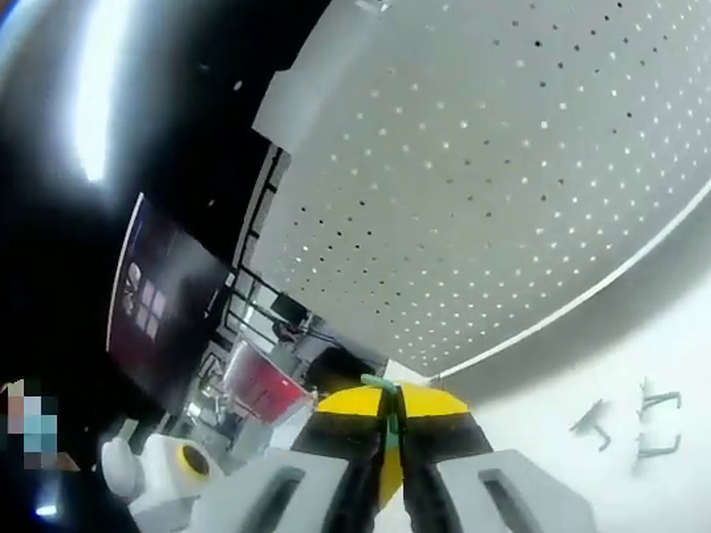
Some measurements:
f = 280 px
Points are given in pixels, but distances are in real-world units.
Measured point to point, pixel 281,85 and pixel 198,300 are 280.1 cm apart.
The camera sees the grey hook at 593,419 at a depth of 16.5 cm.
Comparing pixel 475,49 and pixel 373,142, the smaller distance from the camera belongs to pixel 475,49.
